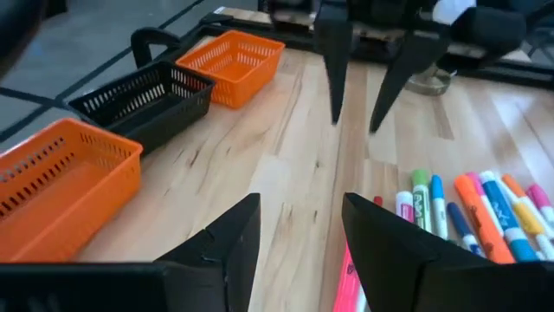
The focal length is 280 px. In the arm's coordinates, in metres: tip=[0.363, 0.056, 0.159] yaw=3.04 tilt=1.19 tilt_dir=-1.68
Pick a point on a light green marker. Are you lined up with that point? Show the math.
Light green marker: pixel (420, 174)
Spot straight below the gripper: below the picture
Offset right in the picture: about 0.162 m
Offset up in the picture: about 0.170 m
Picture right, in the arm's axes = (cos(yaw), sin(yaw)) = (cos(3.04), sin(3.04)) = (-0.995, 0.101)
Picture up, in the arm's axes = (-sin(yaw), cos(yaw)) = (-0.101, -0.995)
Move = offset right * picture right + offset up * picture up = 0.162 * (-0.995, 0.101) + 0.170 * (-0.101, -0.995) = (-0.178, -0.153) m
Target = tip + move = (0.363, 0.056) + (-0.178, -0.153) = (0.185, -0.097) m
Length of the move = sqrt((-0.178)^2 + (-0.153)^2) = 0.235 m
Lined up (within 0.02 m)? 0.235 >= 0.02, so no
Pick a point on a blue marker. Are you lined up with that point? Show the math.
Blue marker: pixel (522, 250)
Spot straight below the gripper: below the picture
Offset right in the picture: about 0.231 m
Offset up in the picture: about 0.074 m
Picture right, in the arm's axes = (cos(yaw), sin(yaw)) = (cos(3.04), sin(3.04)) = (-0.995, 0.101)
Picture up, in the arm's axes = (-sin(yaw), cos(yaw)) = (-0.101, -0.995)
Move = offset right * picture right + offset up * picture up = 0.231 * (-0.995, 0.101) + 0.074 * (-0.101, -0.995) = (-0.237, -0.050) m
Target = tip + move = (0.363, 0.056) + (-0.237, -0.050) = (0.126, 0.006) m
Length of the move = sqrt((-0.237)^2 + (-0.050)^2) = 0.242 m
Lined up (within 0.02 m)? 0.242 >= 0.02, so no
